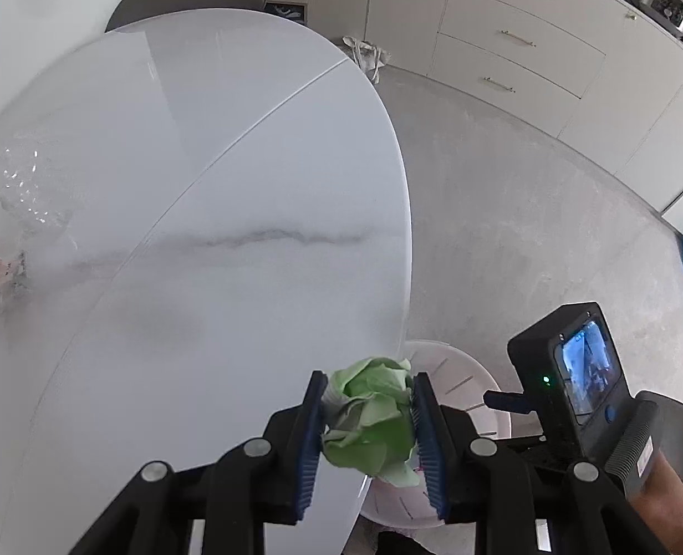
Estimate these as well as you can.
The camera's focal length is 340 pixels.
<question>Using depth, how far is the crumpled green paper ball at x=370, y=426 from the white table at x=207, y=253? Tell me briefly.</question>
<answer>Looks like 19.0 centimeters.</answer>
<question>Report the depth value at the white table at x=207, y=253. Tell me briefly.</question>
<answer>Looks like 24.3 centimeters.</answer>
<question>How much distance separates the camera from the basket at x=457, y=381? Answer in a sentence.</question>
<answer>I'd estimate 47.7 centimeters.</answer>
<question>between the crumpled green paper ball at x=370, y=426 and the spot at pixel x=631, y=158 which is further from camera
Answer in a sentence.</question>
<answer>The spot at pixel x=631, y=158 lies farther out.</answer>
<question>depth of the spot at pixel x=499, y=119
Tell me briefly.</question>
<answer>Looks like 154.7 centimeters.</answer>
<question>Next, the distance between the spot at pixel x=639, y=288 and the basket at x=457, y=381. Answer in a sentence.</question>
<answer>I'd say 135.3 centimeters.</answer>
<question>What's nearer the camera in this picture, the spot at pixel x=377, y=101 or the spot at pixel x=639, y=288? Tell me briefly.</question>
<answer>The spot at pixel x=377, y=101, it seems.</answer>
